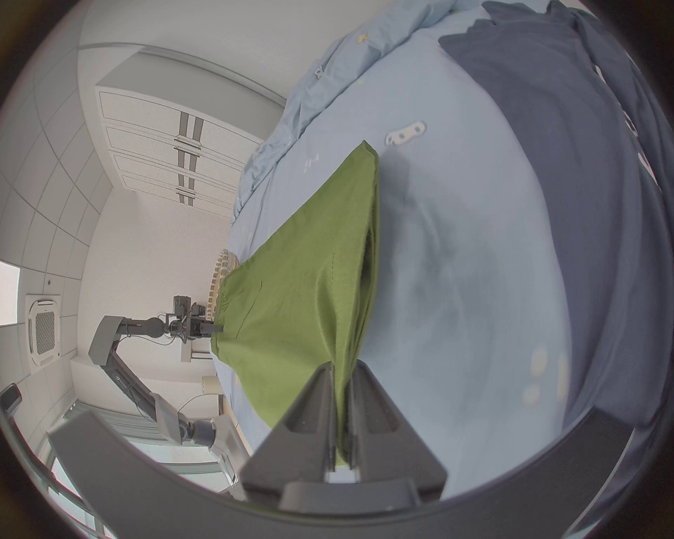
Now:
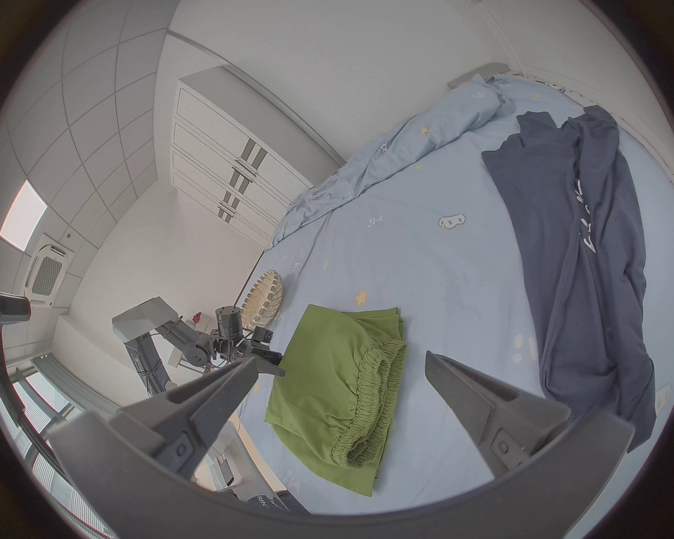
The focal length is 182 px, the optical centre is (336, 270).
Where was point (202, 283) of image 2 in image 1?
[187, 273]
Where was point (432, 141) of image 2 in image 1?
[374, 48]
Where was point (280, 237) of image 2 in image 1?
[238, 207]
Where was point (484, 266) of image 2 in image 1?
[466, 202]
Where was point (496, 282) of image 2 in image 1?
[492, 232]
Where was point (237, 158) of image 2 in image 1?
[176, 136]
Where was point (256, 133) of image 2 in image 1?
[186, 104]
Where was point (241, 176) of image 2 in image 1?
[187, 154]
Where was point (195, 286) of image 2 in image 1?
[182, 279]
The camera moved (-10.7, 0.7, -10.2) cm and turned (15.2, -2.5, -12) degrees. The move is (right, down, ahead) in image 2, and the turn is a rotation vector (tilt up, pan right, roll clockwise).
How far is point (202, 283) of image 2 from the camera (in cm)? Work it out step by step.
Same point in image 1: (187, 273)
Lens distortion: too large to triangulate
Estimated depth ≈ 281.5 cm
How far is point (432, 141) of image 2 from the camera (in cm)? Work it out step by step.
Same point in image 1: (374, 48)
Lens distortion: too large to triangulate
Estimated depth ≈ 45.5 cm
